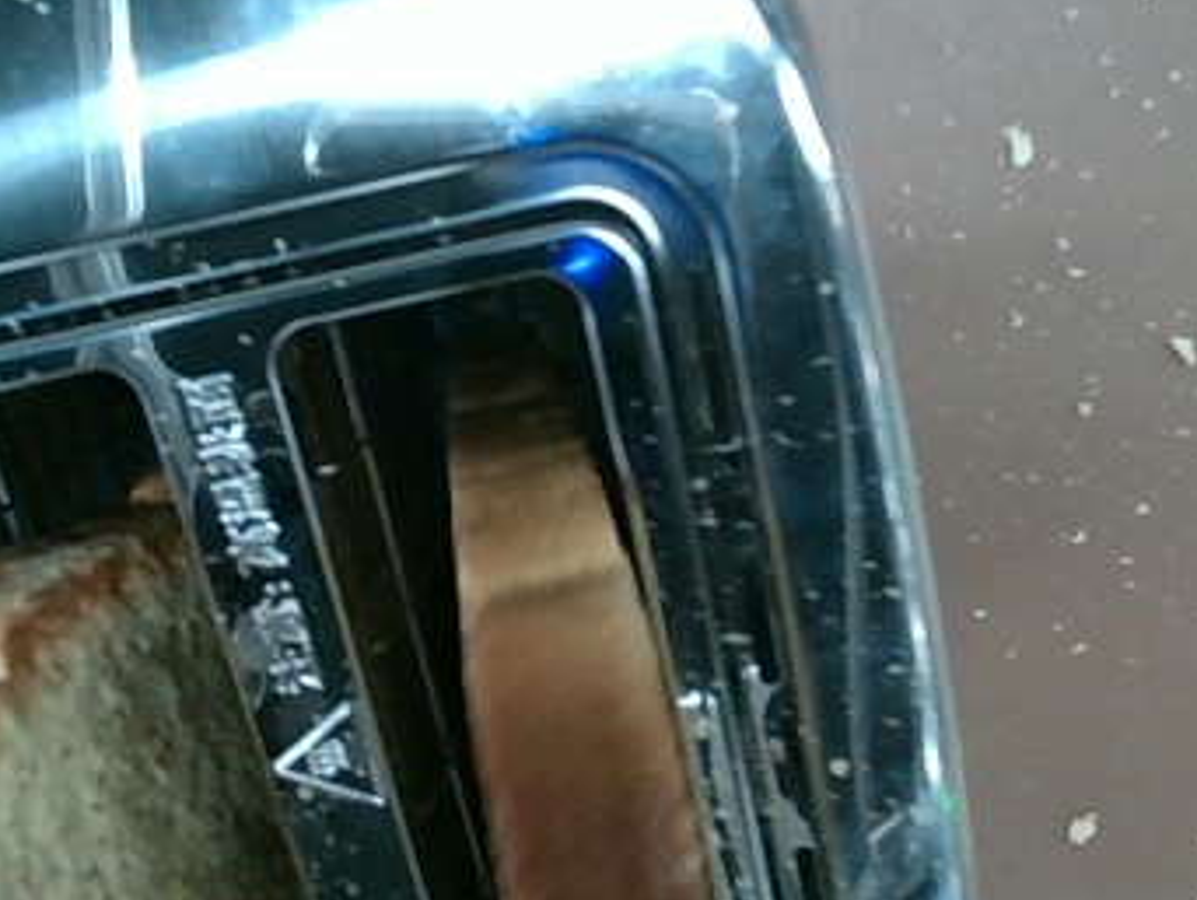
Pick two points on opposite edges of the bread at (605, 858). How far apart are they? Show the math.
Real size ≈ 1.9 cm
Opposite edges: (498, 878), (701, 842)
Size in pixels = √((701 − 498)² + (878 − 842)²) = 206 px
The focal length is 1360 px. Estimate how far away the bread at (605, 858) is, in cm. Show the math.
Depth = focal length × real size ÷ size in pixels = 1360 × 1.9 ÷ 206 = 12.5 cm
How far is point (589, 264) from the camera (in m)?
0.150
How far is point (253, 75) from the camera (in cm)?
14.2
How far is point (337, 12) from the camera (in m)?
0.141
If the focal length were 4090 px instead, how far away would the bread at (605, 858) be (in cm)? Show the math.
Depth = focal length × real size ÷ size in pixels = 4090 × 1.9 ÷ 206 = 37.7 cm
